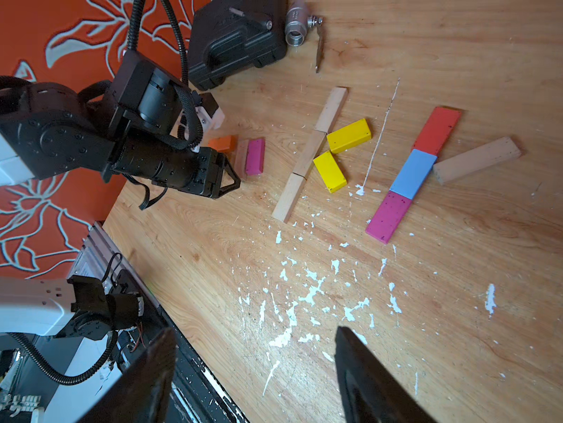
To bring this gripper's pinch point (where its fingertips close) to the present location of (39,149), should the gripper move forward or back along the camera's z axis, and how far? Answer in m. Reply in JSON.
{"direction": "forward", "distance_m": 0.097}

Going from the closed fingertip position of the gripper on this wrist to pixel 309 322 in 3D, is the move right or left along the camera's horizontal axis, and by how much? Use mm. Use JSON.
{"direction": "right", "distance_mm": 47}

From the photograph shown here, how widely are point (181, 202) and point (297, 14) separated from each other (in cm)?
41.8

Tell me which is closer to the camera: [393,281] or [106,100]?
[106,100]

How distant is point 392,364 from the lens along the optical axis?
0.975 feet

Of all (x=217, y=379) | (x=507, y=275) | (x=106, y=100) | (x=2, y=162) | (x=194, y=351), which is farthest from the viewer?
(x=194, y=351)

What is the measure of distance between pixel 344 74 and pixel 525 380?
426mm

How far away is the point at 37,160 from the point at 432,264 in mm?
435

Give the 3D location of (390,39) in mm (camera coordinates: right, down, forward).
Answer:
(177, -264, 406)

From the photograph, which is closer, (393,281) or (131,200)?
(393,281)

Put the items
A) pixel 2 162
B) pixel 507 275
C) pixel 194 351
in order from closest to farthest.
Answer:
pixel 2 162 → pixel 507 275 → pixel 194 351

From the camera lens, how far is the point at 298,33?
46.6cm

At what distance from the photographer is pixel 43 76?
43.6cm

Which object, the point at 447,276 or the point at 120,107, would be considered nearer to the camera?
the point at 120,107

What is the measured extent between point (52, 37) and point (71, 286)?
0.474 metres

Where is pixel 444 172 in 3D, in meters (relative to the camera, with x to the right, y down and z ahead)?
(0.197, -0.045, 0.314)

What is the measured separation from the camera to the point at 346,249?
34.9 cm

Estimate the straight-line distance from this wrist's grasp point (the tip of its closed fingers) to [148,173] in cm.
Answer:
26.5

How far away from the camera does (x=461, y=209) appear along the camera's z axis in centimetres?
31.1

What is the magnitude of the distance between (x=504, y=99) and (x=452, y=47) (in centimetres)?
10.4

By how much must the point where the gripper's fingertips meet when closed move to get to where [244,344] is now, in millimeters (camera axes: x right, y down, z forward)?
(-49, 145, 274)

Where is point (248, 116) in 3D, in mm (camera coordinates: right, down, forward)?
(-71, -186, 489)

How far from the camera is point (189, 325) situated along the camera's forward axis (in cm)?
41.6

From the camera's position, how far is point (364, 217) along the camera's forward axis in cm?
35.0

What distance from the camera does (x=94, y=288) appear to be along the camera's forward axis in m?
0.386

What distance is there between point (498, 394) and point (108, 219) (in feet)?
2.549

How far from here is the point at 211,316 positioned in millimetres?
404
